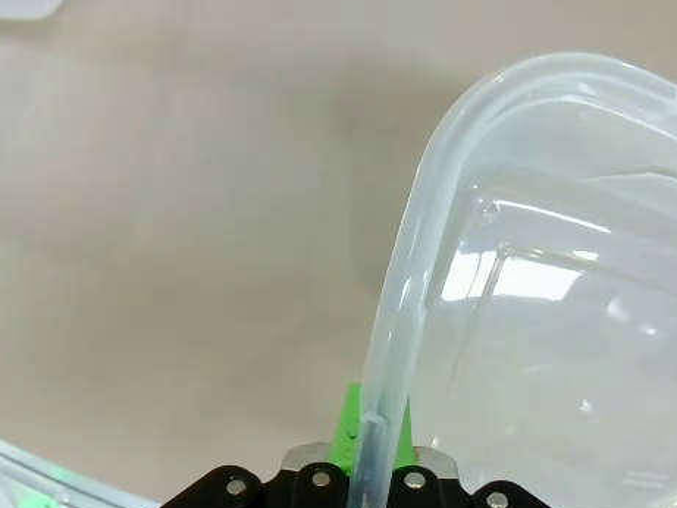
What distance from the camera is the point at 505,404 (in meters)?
0.270

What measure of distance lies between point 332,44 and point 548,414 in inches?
9.21

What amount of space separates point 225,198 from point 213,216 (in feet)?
0.039

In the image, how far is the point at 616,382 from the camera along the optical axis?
0.266 meters

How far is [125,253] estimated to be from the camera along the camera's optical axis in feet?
0.967

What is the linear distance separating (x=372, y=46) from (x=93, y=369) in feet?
0.842

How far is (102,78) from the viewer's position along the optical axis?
0.273 metres

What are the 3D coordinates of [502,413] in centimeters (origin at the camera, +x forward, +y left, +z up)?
(27.1, -9.0, -8.6)

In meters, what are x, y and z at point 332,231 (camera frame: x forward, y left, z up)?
(0.291, 0.003, 0.013)

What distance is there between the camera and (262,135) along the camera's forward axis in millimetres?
281

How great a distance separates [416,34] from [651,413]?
0.843 ft

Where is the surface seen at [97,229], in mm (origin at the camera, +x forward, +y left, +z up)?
(292, 141, 16)

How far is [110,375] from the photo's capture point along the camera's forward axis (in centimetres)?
31.2

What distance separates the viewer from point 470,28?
0.267 m

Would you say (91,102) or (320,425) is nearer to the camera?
(91,102)

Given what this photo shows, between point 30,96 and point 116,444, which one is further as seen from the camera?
point 116,444

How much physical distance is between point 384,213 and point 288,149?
0.204 feet

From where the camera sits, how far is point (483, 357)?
0.263m

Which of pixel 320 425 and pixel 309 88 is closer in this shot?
pixel 309 88

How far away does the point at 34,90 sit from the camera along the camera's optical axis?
10.79 inches

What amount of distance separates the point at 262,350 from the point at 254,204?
0.085m
